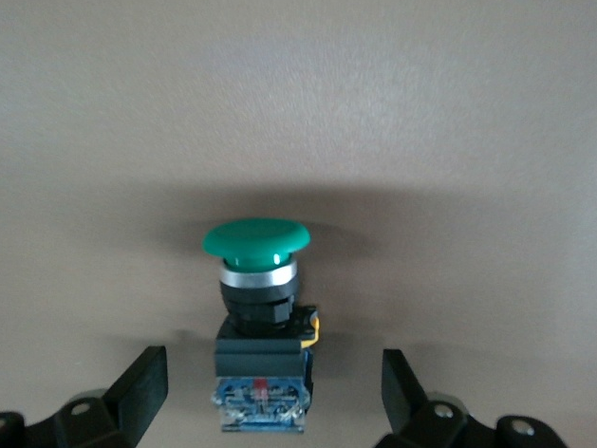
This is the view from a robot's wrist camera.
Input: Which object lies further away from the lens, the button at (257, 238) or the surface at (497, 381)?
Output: The surface at (497, 381).
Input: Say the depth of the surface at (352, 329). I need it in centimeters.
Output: Approx. 15.8 cm.
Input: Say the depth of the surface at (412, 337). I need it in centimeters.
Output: Approx. 15.6 cm.
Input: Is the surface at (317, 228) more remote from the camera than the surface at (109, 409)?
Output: Yes.
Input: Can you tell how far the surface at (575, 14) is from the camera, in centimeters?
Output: Approx. 12.9 cm.
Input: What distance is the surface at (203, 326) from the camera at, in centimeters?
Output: Approx. 16.4 cm.
